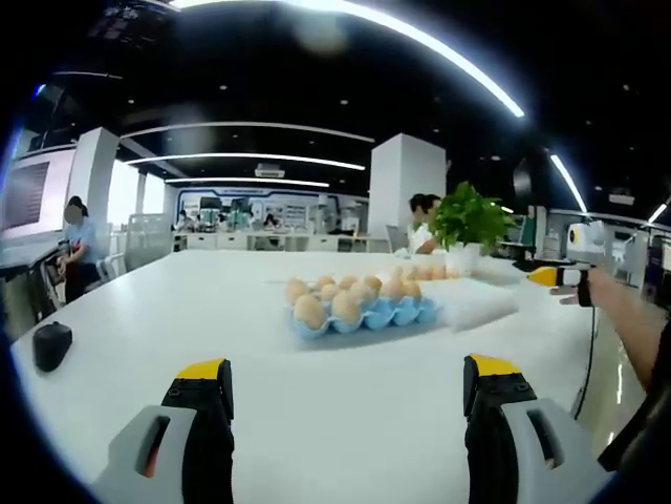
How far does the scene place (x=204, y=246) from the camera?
2.331 meters

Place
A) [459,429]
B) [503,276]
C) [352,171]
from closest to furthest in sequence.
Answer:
[459,429] → [503,276] → [352,171]

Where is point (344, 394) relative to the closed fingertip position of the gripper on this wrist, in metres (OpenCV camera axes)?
(0.003, 0.074, 0.050)

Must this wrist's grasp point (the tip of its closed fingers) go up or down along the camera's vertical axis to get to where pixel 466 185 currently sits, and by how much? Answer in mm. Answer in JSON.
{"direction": "up", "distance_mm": 316}

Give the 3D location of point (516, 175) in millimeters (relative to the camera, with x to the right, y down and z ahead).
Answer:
(1714, -804, 1610)

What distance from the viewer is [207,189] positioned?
5591 mm

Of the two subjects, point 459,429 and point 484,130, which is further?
point 484,130

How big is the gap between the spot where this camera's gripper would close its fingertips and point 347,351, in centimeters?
14.3

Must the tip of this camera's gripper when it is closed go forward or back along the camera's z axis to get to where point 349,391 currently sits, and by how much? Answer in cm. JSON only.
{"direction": "forward", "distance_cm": 5.6}

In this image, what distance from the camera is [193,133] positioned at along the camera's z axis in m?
3.146

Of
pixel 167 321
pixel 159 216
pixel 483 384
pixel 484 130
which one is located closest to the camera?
pixel 483 384

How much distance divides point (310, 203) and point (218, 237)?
355.9cm

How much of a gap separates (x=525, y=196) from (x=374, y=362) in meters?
2.241

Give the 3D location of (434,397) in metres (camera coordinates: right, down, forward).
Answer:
(0.085, 0.132, 0.166)

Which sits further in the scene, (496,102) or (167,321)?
(496,102)

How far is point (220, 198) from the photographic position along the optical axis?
5.363m

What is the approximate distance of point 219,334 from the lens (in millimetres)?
248

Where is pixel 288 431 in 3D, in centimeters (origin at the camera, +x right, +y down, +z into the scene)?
(-4.1, 12.9, 12.3)

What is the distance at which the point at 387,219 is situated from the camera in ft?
12.116

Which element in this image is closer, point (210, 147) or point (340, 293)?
point (340, 293)

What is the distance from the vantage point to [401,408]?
0.507ft

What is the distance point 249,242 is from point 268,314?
8.349 ft

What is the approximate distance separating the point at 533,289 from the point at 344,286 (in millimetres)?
722

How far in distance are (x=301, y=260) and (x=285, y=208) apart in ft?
16.576

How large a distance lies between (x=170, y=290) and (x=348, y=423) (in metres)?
0.442

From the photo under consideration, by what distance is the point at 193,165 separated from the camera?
4.751 meters

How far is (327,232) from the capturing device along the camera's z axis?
10.713 feet
